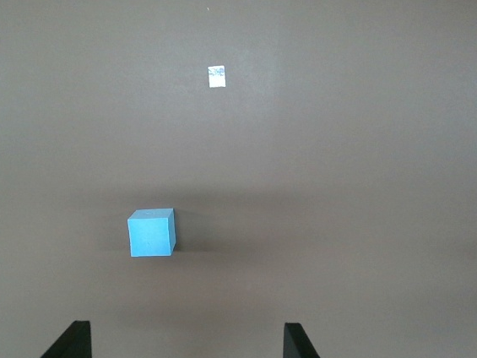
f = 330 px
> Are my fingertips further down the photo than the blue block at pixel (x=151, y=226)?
yes
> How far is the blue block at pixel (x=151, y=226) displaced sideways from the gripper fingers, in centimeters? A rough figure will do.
left by 8 cm
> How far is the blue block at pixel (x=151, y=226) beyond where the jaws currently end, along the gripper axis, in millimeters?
323 mm
